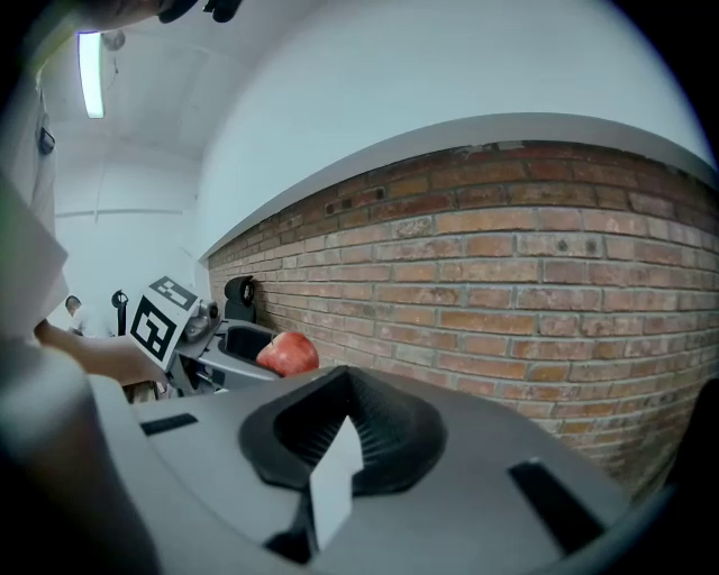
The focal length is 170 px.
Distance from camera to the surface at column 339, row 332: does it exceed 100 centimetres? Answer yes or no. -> No
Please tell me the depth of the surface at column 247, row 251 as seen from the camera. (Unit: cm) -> Its depth is about 96.3 centimetres.
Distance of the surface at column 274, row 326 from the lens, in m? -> Its depth is about 0.855 metres.
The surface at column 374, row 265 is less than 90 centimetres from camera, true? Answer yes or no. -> Yes
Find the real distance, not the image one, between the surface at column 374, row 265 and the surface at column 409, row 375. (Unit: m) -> It comes to 0.339 metres.
